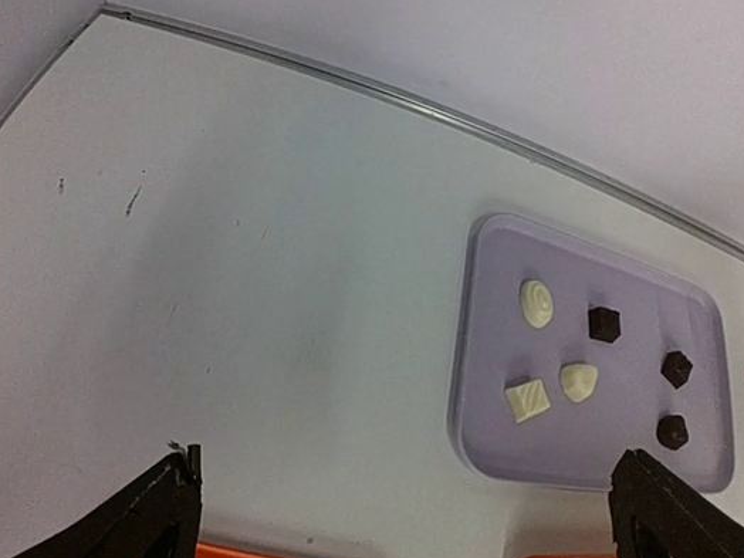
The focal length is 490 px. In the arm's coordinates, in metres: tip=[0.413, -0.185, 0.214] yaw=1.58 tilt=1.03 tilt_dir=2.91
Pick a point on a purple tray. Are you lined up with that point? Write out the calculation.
Purple tray: at (570, 446)
Spot straight below the gripper: (280, 492)
Offset right in the picture ≈ 0.212 m
Offset up in the picture ≈ 0.034 m
Picture right, in the arm's axes = (cos(yaw), sin(yaw)) = (cos(1.58), sin(1.58)) = (-0.009, 1.000)
Picture up, in the arm's axes = (-sin(yaw), cos(yaw)) = (-1.000, -0.009)
Move = offset right * picture right + offset up * picture up = 0.212 * (-0.009, 1.000) + 0.034 * (-1.000, -0.009) = (-0.036, 0.212) m
Goal = tip + move = (0.413, -0.185) + (-0.036, 0.212) = (0.377, 0.027) m
Distance to move = sqrt((-0.036)^2 + 0.212^2) = 0.215 m
Lined up (within 0.02 m)? 0.215 >= 0.02, so no
